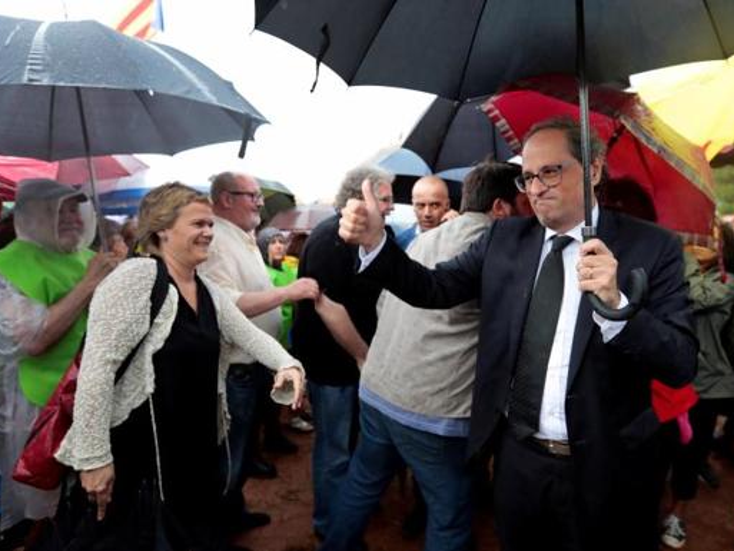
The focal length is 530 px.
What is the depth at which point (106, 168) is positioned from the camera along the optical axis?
229 inches

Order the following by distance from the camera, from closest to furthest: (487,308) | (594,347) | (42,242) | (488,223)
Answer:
(594,347) < (487,308) < (488,223) < (42,242)

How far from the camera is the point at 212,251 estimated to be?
122 inches

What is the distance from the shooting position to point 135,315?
211 cm

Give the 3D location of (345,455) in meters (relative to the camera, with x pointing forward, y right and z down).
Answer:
(3.25, -0.13, 1.09)

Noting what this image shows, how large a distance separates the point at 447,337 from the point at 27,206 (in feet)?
7.81

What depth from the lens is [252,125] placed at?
304cm

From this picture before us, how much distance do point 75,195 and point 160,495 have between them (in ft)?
6.11

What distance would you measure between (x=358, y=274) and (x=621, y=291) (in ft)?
3.09

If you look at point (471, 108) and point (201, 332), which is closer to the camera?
point (201, 332)

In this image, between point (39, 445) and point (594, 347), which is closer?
point (594, 347)

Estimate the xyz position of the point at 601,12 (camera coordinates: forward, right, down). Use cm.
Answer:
(205, 92, -103)

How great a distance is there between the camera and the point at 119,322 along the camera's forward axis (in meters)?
2.08

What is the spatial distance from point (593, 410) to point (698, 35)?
1.49m

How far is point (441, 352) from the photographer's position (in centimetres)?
235

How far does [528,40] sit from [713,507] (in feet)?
12.5

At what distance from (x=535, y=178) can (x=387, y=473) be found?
163cm

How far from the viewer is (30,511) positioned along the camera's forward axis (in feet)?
9.37

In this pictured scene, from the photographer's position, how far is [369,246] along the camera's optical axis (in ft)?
6.69

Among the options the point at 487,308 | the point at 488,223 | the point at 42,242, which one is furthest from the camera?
the point at 42,242

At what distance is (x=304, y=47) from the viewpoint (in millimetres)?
2028

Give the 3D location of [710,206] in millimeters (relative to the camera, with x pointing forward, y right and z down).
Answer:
(2817, 1863, -372)

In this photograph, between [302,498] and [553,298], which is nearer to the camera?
[553,298]
